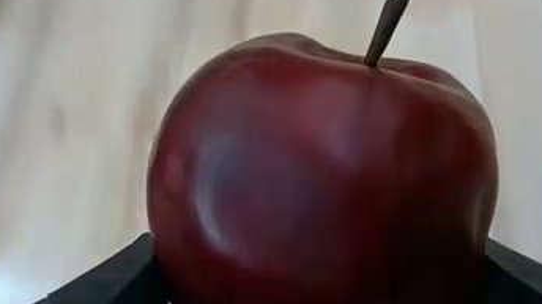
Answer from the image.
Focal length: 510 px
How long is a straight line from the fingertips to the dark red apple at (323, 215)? The distance separating the dark red apple at (323, 215) from the fingertips is 36 mm.
